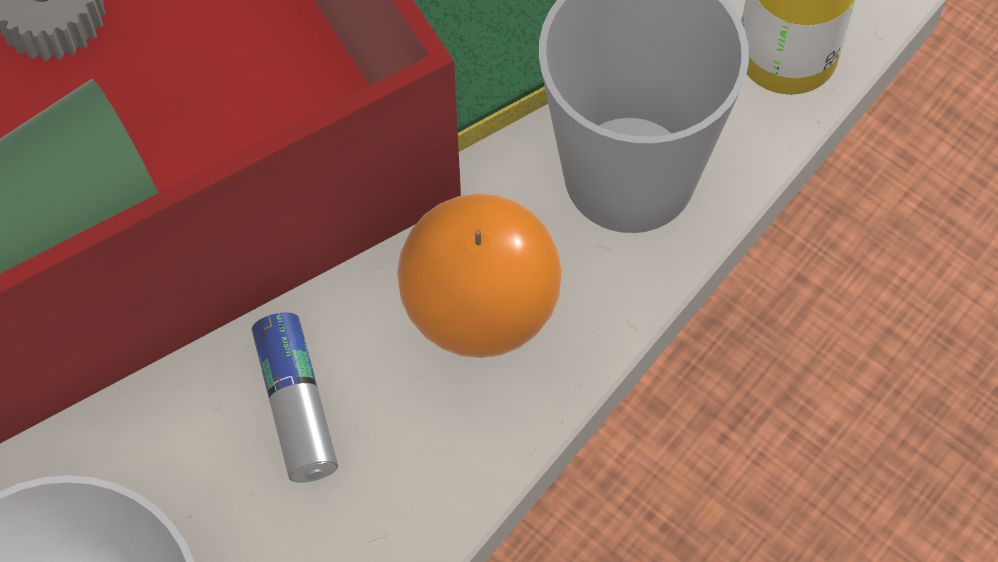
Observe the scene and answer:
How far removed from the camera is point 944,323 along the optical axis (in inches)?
62.75

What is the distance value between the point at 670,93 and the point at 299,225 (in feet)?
0.58

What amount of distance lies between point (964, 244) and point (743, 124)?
0.75 metres

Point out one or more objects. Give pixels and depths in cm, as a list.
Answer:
- cup (639, 94): 90.3 cm

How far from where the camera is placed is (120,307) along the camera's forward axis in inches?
32.17

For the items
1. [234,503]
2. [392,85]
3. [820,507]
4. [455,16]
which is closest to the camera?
[392,85]

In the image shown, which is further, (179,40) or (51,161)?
(179,40)

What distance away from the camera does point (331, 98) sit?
0.93 meters

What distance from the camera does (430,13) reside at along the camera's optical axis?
91.8 centimetres

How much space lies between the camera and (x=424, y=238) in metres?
0.83

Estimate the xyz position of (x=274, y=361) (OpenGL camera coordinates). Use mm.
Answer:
(-94, -34, -852)

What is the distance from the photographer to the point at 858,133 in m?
1.67

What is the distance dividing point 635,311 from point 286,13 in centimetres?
21.8

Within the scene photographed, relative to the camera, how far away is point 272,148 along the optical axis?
0.78 m

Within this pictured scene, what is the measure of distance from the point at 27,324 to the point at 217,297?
0.309ft

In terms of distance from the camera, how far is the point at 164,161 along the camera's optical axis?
0.91 metres

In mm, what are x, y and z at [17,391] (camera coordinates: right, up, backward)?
(-196, -45, -829)

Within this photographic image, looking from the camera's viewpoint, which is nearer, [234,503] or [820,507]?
[234,503]
